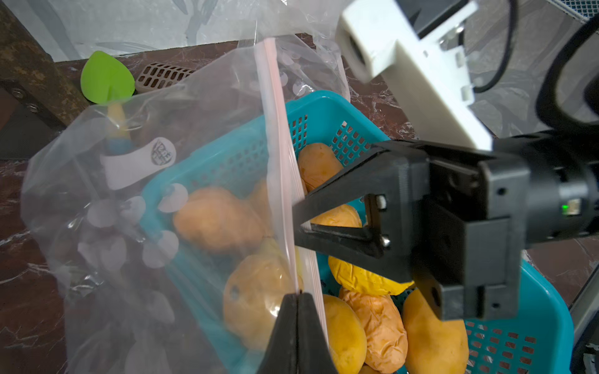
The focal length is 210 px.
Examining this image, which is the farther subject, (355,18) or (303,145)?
(303,145)

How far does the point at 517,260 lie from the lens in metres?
0.080

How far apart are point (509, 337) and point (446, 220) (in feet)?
0.772

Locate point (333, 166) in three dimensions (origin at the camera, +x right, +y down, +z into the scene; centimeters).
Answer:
(4.7, -2.5, 28.4)

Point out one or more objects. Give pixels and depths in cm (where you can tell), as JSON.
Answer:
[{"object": "clear zipper bag", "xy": [130, 226]}, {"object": "teal basket", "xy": [534, 323], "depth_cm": 20.6}]

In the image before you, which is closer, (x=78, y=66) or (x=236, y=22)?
(x=78, y=66)

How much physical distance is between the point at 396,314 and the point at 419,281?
0.137 m

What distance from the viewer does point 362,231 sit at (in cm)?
14.6

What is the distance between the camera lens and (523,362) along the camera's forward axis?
0.195 meters

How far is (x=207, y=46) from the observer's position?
1.452ft

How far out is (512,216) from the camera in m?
0.076

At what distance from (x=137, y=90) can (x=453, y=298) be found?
1.491 ft

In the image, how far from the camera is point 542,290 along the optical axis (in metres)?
0.208

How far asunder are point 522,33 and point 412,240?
0.646 meters

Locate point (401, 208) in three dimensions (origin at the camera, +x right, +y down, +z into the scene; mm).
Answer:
(52, 11, 104)

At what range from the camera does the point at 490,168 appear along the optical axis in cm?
7.4

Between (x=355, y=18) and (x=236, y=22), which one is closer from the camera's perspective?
(x=355, y=18)

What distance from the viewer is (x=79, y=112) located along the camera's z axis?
0.968ft
